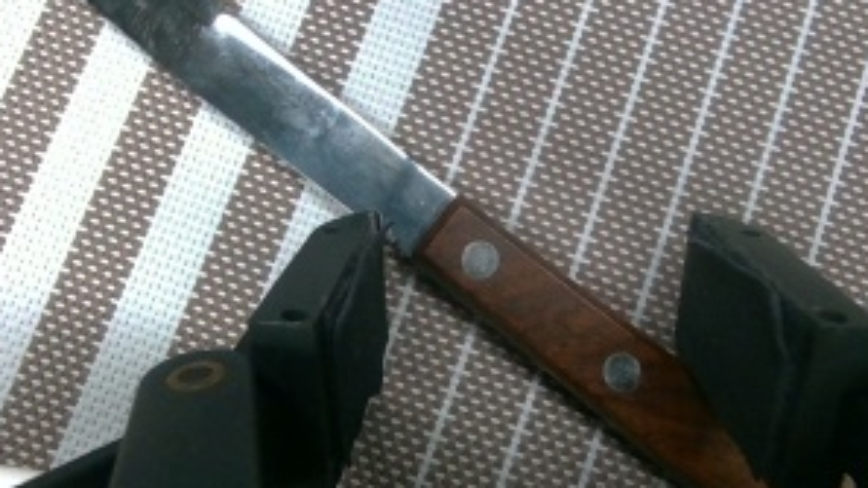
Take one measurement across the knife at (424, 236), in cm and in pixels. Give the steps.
Real span ≈ 1.3 cm
Edge pixels: (407, 258), (456, 196)
Span in pixels = √((456 − 407)² + (258 − 196)²) = 79 px
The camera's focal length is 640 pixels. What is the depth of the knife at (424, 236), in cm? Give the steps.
Depth = focal length × real span / span in pixels = 640 × 1.3 / 79 = 10.5 cm
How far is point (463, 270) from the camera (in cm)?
10.2
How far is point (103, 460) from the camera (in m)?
0.065
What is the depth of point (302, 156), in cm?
10.8
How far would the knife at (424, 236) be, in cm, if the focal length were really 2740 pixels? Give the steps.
Depth = focal length × real span / span in pixels = 2740 × 1.3 / 79 = 45.1 cm
